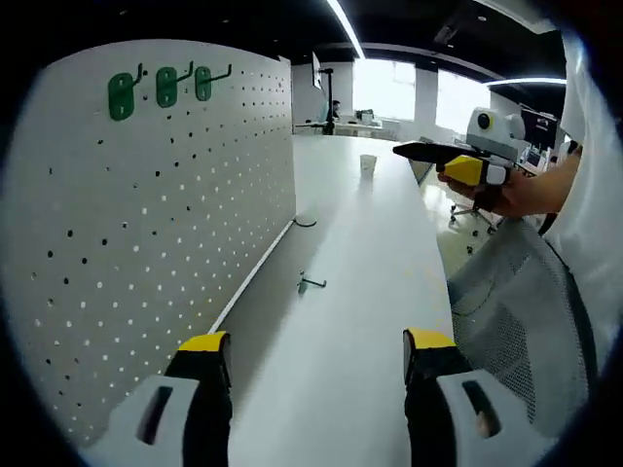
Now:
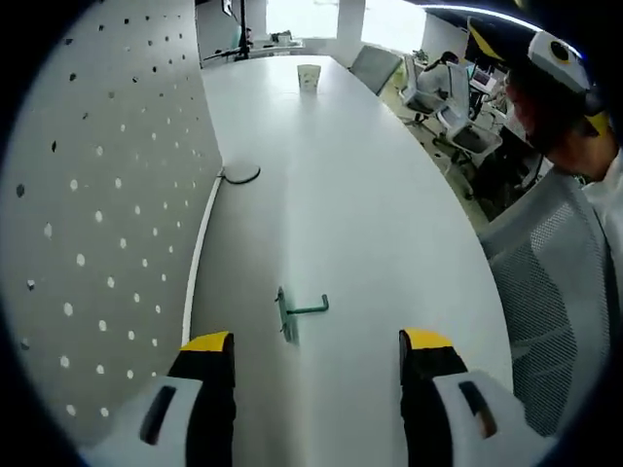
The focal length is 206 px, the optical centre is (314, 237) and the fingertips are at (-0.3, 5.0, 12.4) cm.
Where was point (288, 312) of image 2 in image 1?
[303, 280]
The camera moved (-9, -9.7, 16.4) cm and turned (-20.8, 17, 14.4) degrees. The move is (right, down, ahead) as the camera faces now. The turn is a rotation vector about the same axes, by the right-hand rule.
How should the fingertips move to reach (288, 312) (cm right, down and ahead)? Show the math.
In image 1: (303, 280)
Lens distortion: small
With the camera's turn undone = (303, 280) rotated by (20.8, -17, -14.4) degrees = (241, 214)
Shift in y = 214 - 312 = -98 px
Pixels from centre = 214 - 237 = -23 px
Depth = (focal length * move down - pixels from centre * move ahead) / shift = (206 * (-9.7) - (-23) * 16.4) / (-98) = (-1998.2 - (-377.2)) / (-98) = -1621 / (-98) = 16.5 cm
Right of the camera ~ -2.2 cm
Down from the camera ~ 6.4 cm
From the fingertips = (right, down, depth) - fingertips = (-2.2, 6.4, 16.5) - (-0.3, 5.0, 12.4) = (-1.9, 1.4, 4.1) cm
Would closing now pinch that exact spot? no
